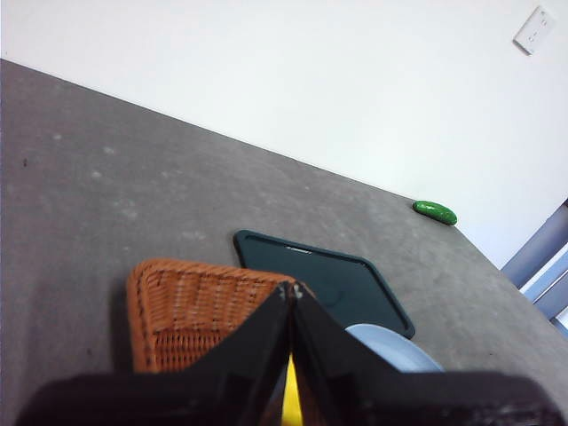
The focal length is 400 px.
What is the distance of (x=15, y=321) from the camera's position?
31.4 cm

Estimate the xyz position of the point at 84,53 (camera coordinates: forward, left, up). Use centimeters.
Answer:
(66.5, 33.8, 26.3)

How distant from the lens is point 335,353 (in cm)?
8.5

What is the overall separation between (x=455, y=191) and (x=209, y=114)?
29.73 inches

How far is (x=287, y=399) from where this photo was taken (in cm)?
31.6

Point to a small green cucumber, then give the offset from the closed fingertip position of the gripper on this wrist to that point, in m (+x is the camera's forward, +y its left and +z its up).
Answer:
(435, 211), offset (0.983, -0.399, 0.032)

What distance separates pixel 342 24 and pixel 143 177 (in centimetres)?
48.6

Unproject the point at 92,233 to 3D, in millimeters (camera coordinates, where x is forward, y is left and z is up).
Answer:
(431, 211, -22)

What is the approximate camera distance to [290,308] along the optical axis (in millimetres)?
111

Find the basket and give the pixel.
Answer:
[192, 311]

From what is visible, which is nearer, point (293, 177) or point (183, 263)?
point (183, 263)

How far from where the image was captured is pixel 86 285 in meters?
0.374

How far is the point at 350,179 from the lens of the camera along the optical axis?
3.393 feet

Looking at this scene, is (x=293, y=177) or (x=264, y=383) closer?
(x=264, y=383)

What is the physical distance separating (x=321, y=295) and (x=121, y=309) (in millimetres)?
269

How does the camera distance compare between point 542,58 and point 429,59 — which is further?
point 542,58

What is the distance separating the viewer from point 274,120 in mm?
859

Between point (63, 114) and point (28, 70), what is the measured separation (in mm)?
128

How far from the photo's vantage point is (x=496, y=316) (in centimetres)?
81.0
